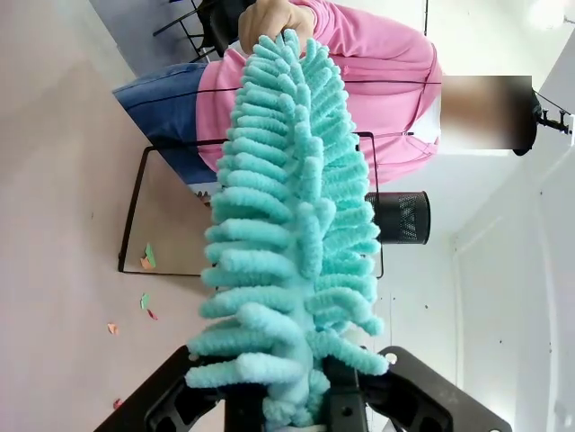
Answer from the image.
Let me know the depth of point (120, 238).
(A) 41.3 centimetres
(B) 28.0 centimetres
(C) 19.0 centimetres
(A) 41.3 centimetres
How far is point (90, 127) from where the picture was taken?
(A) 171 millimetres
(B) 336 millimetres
(B) 336 millimetres
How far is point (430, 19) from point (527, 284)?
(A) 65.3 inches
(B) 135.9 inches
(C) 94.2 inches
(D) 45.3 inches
(C) 94.2 inches
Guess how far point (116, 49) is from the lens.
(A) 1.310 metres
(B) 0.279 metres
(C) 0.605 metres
(A) 1.310 metres
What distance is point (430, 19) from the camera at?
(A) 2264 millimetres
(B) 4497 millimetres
(A) 2264 millimetres
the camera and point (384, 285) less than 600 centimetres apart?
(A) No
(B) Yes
(B) Yes
